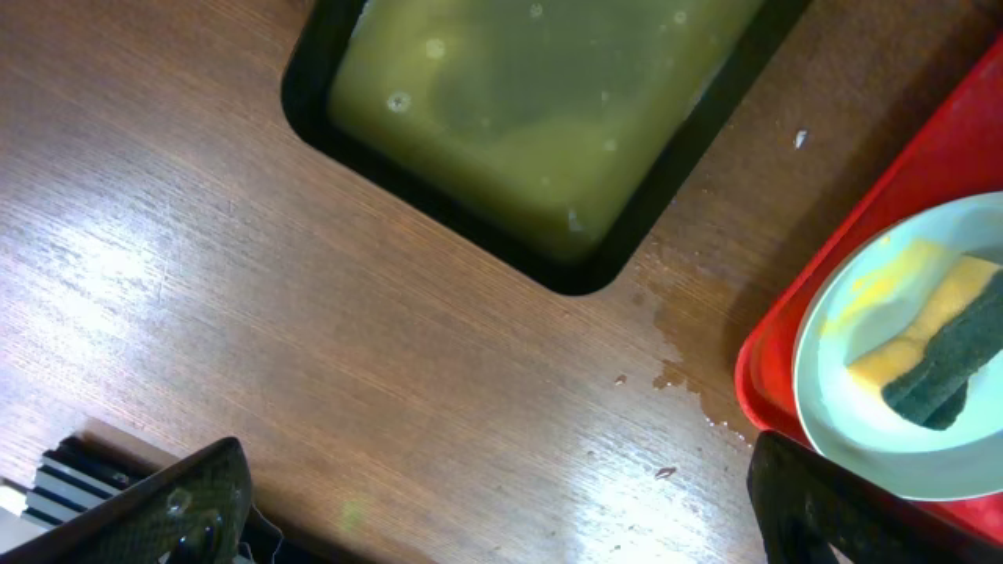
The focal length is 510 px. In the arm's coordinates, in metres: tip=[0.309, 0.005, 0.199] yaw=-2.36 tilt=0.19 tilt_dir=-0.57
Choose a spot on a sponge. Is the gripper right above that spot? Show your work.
Sponge: at (917, 368)
Spot straight below the gripper: (516, 250)
Error right in the picture ≈ 0.231 m
Error up in the picture ≈ -0.063 m
Picture right, in the arm's axes = (cos(yaw), sin(yaw)) = (cos(-2.36), sin(-2.36)) = (-0.710, -0.704)
Picture up, in the arm's axes = (-sin(yaw), cos(yaw)) = (0.704, -0.710)
Move = error right × picture right + error up × picture up = 0.231 × (-0.710, -0.704) + (-0.063) × (0.704, -0.710) = (-0.208, -0.118) m
New position = tip + move = (0.309, 0.005) + (-0.208, -0.118) = (0.101, -0.113) m
Length of the move = √((-0.208)² + (-0.118)²) = 0.239 m
Lined up (within 0.02 m)? 0.239 ≥ 0.02, so no
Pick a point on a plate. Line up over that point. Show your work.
Plate: at (928, 464)
Spot straight below the gripper: (516, 250)
Error right in the picture ≈ 0.262 m
Error up in the picture ≈ -0.133 m
Picture right, in the arm's axes = (cos(yaw), sin(yaw)) = (cos(-2.36), sin(-2.36)) = (-0.710, -0.704)
Picture up, in the arm's axes = (-sin(yaw), cos(yaw)) = (0.704, -0.710)
Move = error right × picture right + error up × picture up = 0.262 × (-0.710, -0.704) + (-0.133) × (0.704, -0.710) = (-0.280, -0.090) m
New position = tip + move = (0.309, 0.005) + (-0.280, -0.090) = (0.029, -0.085) m
Length of the move = √((-0.280)² + (-0.090)²) = 0.294 m
Lined up before moving (within 0.02 m)? 0.294 ≥ 0.02, so no
